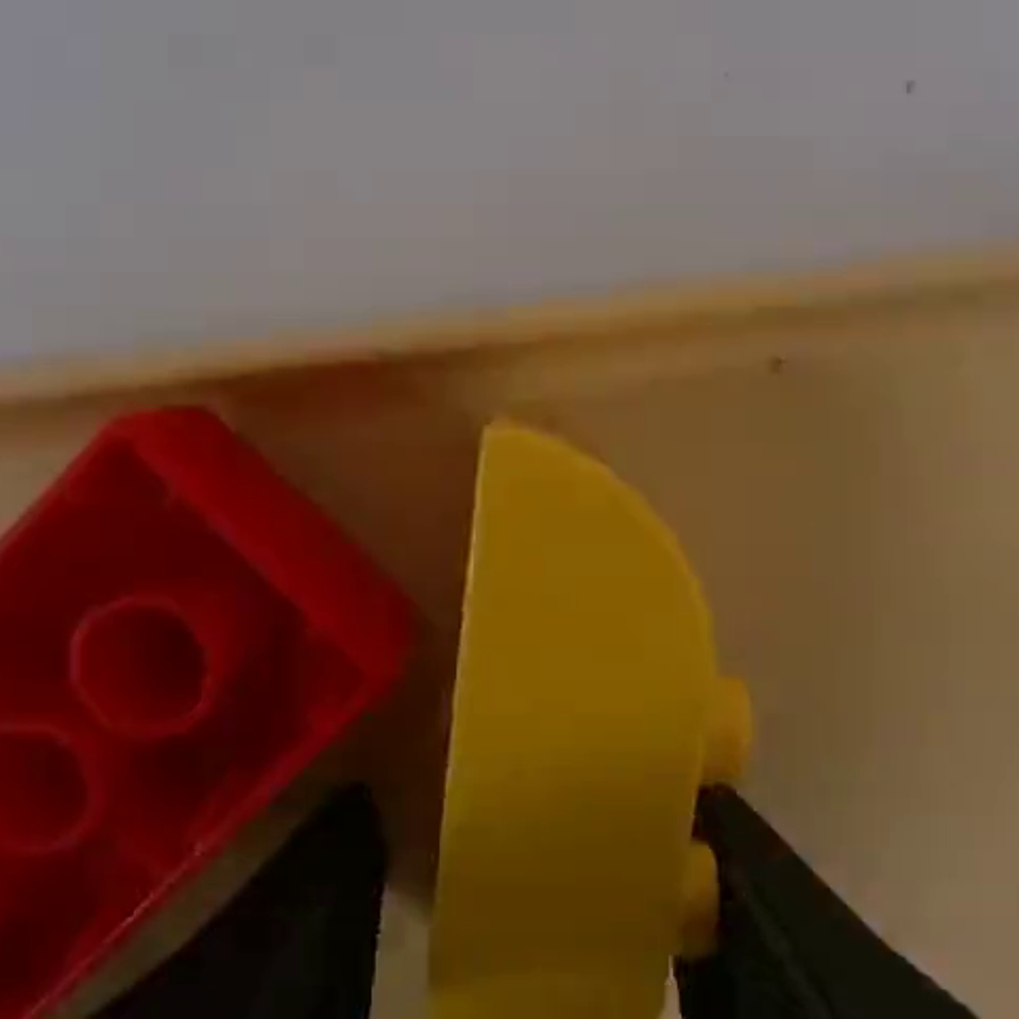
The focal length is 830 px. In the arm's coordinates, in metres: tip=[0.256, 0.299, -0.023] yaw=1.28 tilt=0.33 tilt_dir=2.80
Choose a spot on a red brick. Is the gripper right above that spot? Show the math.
Red brick: at (128, 701)
Going straight down, the gripper lands at: (529, 818)
Gap right in the image ≈ -0.036 m
Gap up in the image ≈ 0.020 m
Image right, in the arm's axes = (cos(yaw), sin(yaw)) = (cos(1.28), sin(1.28)) = (0.287, 0.958)
Image up, in the arm's axes = (-sin(yaw), cos(yaw)) = (-0.958, 0.287)
Move = gap right × image right + gap up × image up = -0.036 × (0.287, 0.958) + 0.020 × (-0.958, 0.287) = (-0.029, -0.029) m
Target = tip + move = (0.256, 0.299) + (-0.029, -0.029) = (0.227, 0.270) m
Length of the move = √((-0.029)² + (-0.029)²) = 0.041 m
Lined up (within 0.02 m)? 0.041 ≥ 0.02, so no
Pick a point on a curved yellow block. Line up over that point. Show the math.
Curved yellow block: at (570, 746)
Going straight down, the gripper lands at: (529, 818)
Gap right in the image ≈ 0.003 m
Gap up in the image ≈ 0.019 m
Image right, in the arm's axes = (cos(yaw), sin(yaw)) = (cos(1.28), sin(1.28)) = (0.287, 0.958)
Image up, in the arm's axes = (-sin(yaw), cos(yaw)) = (-0.958, 0.287)
Move = gap right × image right + gap up × image up = 0.003 × (0.287, 0.958) + 0.019 × (-0.958, 0.287) = (-0.017, 0.008) m
Target = tip + move = (0.256, 0.299) + (-0.017, 0.008) = (0.239, 0.307) m
Length of the move = √((-0.017)² + 0.008²) = 0.019 m
Lined up before the move (within 0.02 m)? 0.019 < 0.02, so yes
